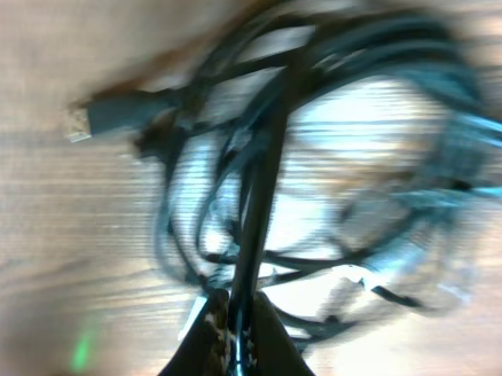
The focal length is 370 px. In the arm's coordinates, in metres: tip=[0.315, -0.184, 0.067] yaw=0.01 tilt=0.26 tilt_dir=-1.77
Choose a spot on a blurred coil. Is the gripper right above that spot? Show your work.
Blurred coil: pixel (334, 164)
Going straight down, the gripper lands at: (252, 136)
Error right in the image ≈ 0.036 m
Error up in the image ≈ -0.014 m
Image right, in the arm's axes = (cos(yaw), sin(yaw)) = (cos(0.01), sin(0.01)) = (1.000, 0.010)
Image up, in the arm's axes = (-sin(yaw), cos(yaw)) = (-0.010, 1.000)
Move = error right × image right + error up × image up = 0.036 × (1.000, 0.010) + (-0.014) × (-0.010, 1.000) = (0.036, -0.014) m
New position = tip + move = (0.315, -0.184) + (0.036, -0.014) = (0.351, -0.198) m
Distance to move = √(0.036² + (-0.014)²) = 0.039 m
Lined up (within 0.02 m)? 0.039 ≥ 0.02, so no
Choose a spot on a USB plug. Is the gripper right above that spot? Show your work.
USB plug: pixel (100, 116)
Going straight down, the gripper lands at: (252, 136)
Error right in the image ≈ -0.063 m
Error up in the image ≈ 0.005 m
Image right, in the arm's axes = (cos(yaw), sin(yaw)) = (cos(0.01), sin(0.01)) = (1.000, 0.010)
Image up, in the arm's axes = (-sin(yaw), cos(yaw)) = (-0.010, 1.000)
Move = error right × image right + error up × image up = -0.063 × (1.000, 0.010) + 0.005 × (-0.010, 1.000) = (-0.063, 0.004) m
New position = tip + move = (0.315, -0.184) + (-0.063, 0.004) = (0.252, -0.180) m
Distance to move = √((-0.063)² + 0.004²) = 0.063 m
Lined up (within 0.02 m)? 0.063 ≥ 0.02, so no
